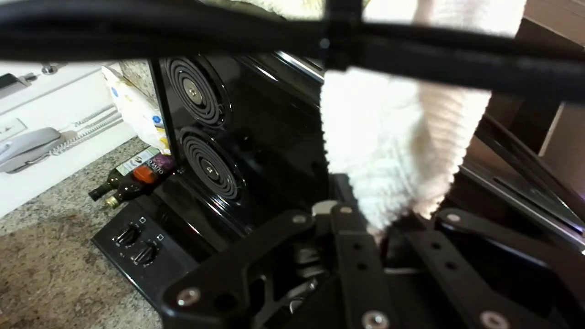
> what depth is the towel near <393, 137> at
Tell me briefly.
Roughly 13.5 centimeters from the viewpoint.
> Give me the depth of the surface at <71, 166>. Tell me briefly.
I'd estimate 112.0 centimeters.
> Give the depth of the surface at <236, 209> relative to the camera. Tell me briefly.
Roughly 84.0 centimeters.
